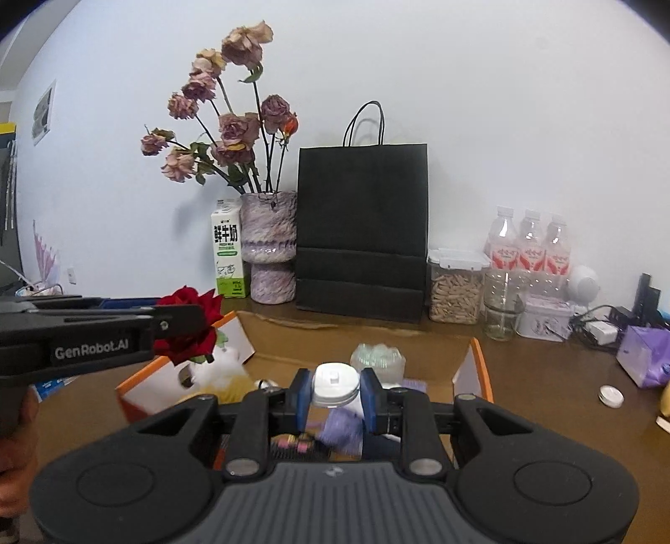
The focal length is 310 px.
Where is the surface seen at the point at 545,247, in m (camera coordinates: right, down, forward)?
(0.424, -0.110, 0.524)

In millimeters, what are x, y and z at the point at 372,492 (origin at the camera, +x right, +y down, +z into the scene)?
(7, 35, 49)

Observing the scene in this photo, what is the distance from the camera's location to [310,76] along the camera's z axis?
0.59 meters

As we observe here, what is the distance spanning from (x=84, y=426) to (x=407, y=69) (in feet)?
2.76

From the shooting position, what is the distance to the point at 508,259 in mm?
536

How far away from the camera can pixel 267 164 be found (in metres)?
0.56

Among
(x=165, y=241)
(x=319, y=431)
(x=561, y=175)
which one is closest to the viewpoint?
(x=319, y=431)

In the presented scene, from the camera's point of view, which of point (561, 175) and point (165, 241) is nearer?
point (561, 175)

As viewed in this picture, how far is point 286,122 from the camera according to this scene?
1.448ft

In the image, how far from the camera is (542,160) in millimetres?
496

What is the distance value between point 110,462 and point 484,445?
0.08 m

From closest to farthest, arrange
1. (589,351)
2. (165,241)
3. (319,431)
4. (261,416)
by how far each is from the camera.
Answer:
(261,416) < (319,431) < (589,351) < (165,241)

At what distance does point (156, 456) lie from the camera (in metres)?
0.05

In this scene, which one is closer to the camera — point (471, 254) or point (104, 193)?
point (471, 254)

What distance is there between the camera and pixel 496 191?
55.5 centimetres

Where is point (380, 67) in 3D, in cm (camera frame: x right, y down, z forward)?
(9.7, -51.4, 53.8)

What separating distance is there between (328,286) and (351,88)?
1.475 feet

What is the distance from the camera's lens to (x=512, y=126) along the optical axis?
1.622 feet

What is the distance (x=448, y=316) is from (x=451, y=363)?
21.8cm

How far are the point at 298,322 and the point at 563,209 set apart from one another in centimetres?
58.6

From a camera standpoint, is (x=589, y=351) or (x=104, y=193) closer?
(x=589, y=351)

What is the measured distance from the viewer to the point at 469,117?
0.52m

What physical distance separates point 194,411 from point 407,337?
0.32m
